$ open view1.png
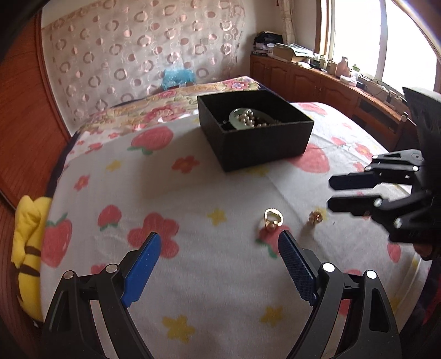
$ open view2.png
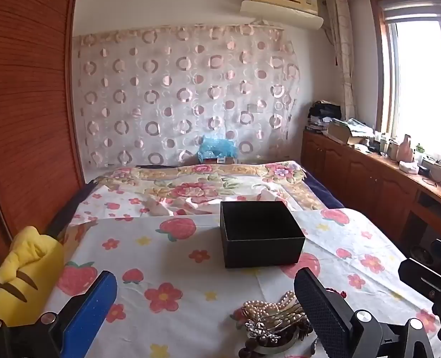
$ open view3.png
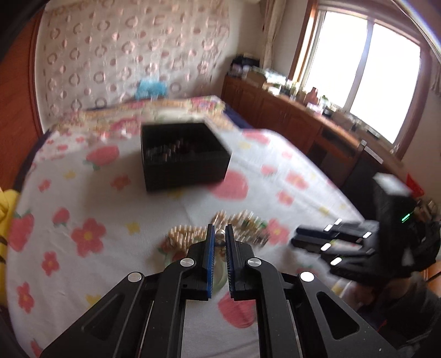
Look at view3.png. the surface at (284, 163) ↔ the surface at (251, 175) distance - 0.112 m
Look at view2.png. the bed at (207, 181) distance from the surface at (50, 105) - 1.043 m
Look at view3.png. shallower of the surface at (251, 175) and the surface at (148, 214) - the surface at (148, 214)
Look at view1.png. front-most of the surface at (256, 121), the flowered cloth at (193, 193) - the flowered cloth at (193, 193)
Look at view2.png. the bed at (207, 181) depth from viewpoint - 1.388 m
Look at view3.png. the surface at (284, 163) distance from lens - 0.376 m
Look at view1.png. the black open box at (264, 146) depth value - 0.191 m
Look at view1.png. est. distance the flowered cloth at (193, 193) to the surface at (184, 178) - 0.025 m
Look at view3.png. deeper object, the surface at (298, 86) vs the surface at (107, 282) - the surface at (298, 86)
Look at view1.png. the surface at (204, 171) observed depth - 0.208 m
